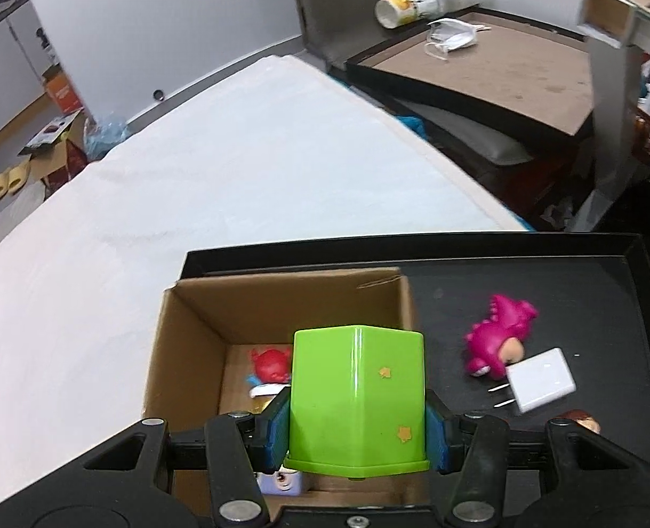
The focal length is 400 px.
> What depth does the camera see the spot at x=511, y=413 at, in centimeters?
24.9 centimeters.
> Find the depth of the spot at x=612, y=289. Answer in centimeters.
27.9 centimeters.
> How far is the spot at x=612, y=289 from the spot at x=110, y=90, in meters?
1.559 meters.
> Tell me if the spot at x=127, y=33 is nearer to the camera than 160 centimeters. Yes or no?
Yes.
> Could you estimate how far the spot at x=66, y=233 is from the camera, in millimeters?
461 millimeters.
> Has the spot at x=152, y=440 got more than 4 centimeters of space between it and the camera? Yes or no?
Yes.
